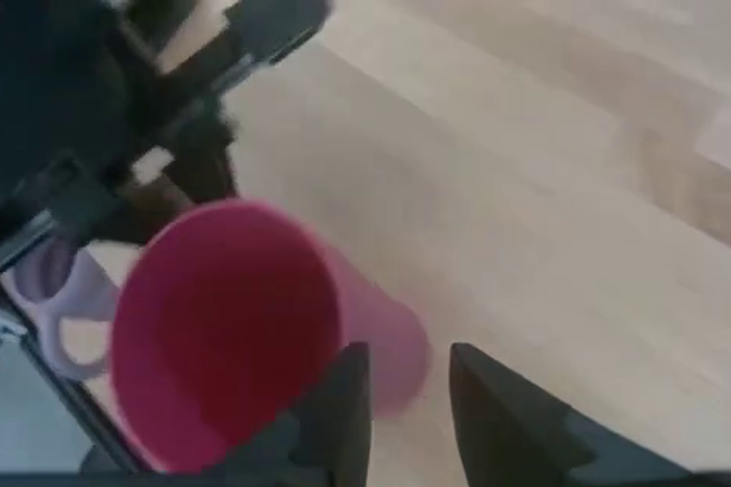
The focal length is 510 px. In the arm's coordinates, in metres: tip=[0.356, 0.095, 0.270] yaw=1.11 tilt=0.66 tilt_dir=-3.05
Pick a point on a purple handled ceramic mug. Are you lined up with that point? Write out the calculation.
Purple handled ceramic mug: at (56, 283)
Where the gripper would land if lowered vertically: (534, 374)
Offset right in the image ≈ -0.355 m
Offset up in the image ≈ 0.070 m
Image right, in the arm's axes = (cos(yaw), sin(yaw)) = (cos(1.11), sin(1.11)) = (0.445, 0.896)
Image up, in the arm's axes = (-sin(yaw), cos(yaw)) = (-0.896, 0.445)
Move = offset right × image right + offset up × image up = -0.355 × (0.445, 0.896) + 0.070 × (-0.896, 0.445) = (-0.221, -0.287) m
New position = tip + move = (0.356, 0.095) + (-0.221, -0.287) = (0.135, -0.192) m
Length of the move = √((-0.221)² + (-0.287)²) = 0.362 m
Lined up (within 0.02 m)? 0.362 ≥ 0.02, so no
